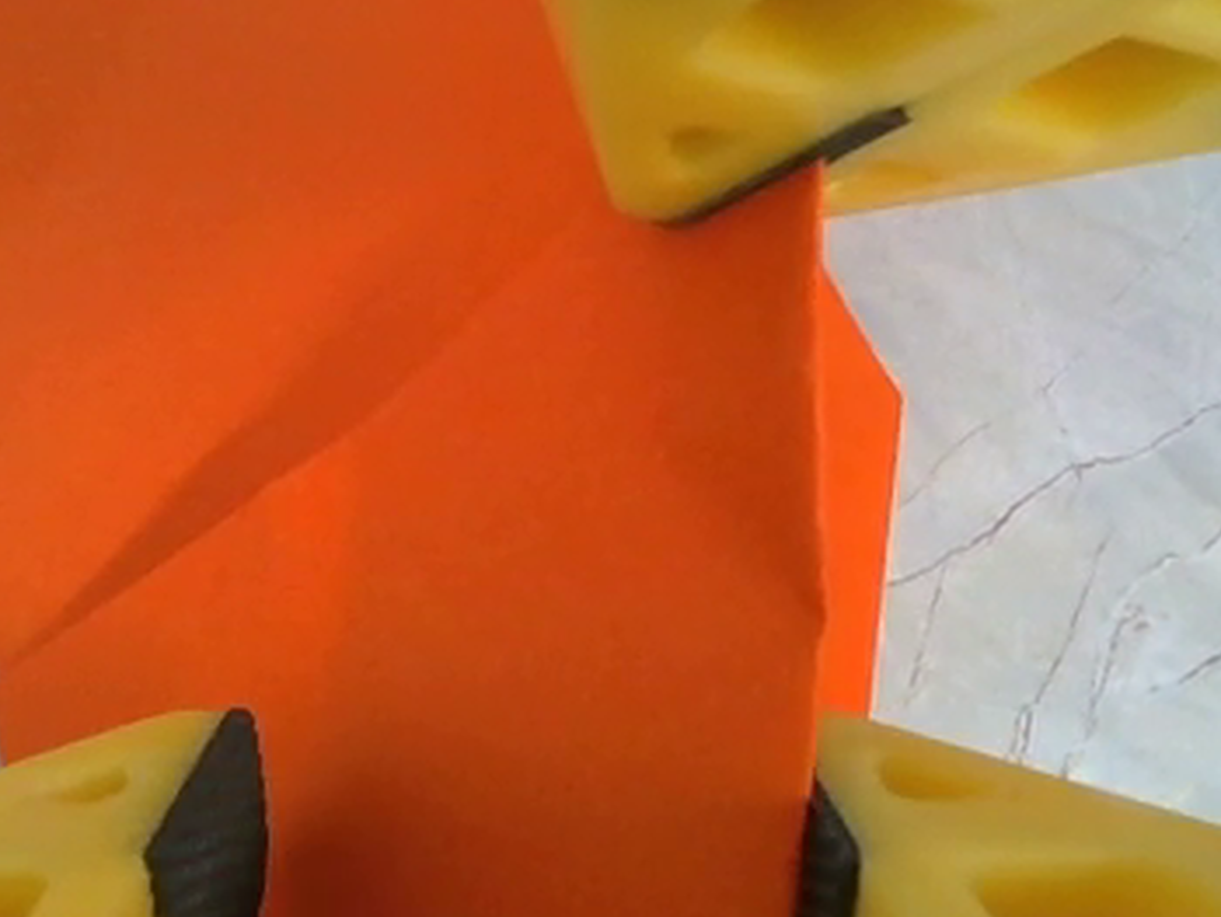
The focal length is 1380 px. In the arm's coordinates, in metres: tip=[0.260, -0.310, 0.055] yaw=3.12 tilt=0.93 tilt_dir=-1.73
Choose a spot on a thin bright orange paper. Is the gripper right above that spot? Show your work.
Thin bright orange paper: at (528, 761)
Going straight down, the gripper lands at: (501, 787)
Offset right in the picture: about 0.002 m
Offset up in the picture: about 0.001 m
Picture right, in the arm's axes = (cos(yaw), sin(yaw)) = (cos(3.12), sin(3.12)) = (-1.000, 0.022)
Picture up, in the arm's axes = (-sin(yaw), cos(yaw)) = (-0.022, -1.000)
Move = offset right * picture right + offset up * picture up = 0.002 * (-1.000, 0.022) + 0.001 * (-0.022, -1.000) = (-0.002, -0.001) m
Target = tip + move = (0.260, -0.310) + (-0.002, -0.001) = (0.258, -0.311) m
Distance to move = sqrt((-0.002)^2 + (-0.001)^2) = 0.002 m
Lined up (within 0.02 m)? 0.002 < 0.02, so yes
